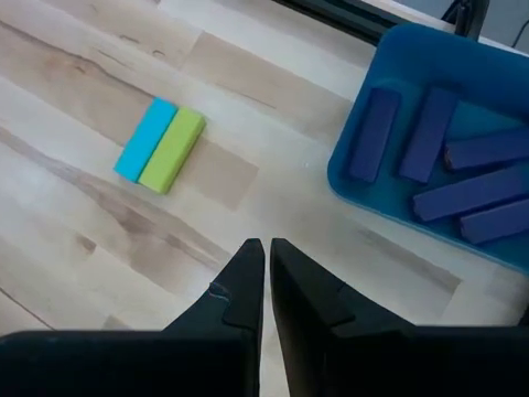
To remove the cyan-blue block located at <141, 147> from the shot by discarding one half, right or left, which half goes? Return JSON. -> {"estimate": "left"}
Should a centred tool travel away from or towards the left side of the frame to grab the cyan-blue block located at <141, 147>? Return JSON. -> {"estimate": "towards"}
